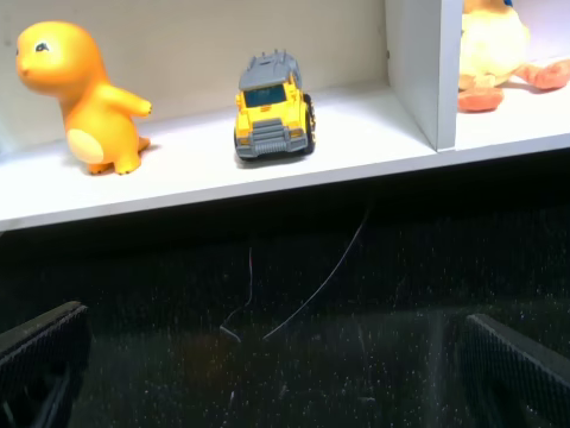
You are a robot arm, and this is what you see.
Say whether the yellow toy truck at (274,107) is located less than 50 centimetres from the camera that shot this. Reply YES or NO.
YES
What distance is there between the surface at (443,156) and the yellow toy truck at (274,107), in cm?
12.9
Find the depth of the plush duck at (494,48). I need it in cm.
32.4
From the camera, how far is the surface at (507,362), in cm?
8.2
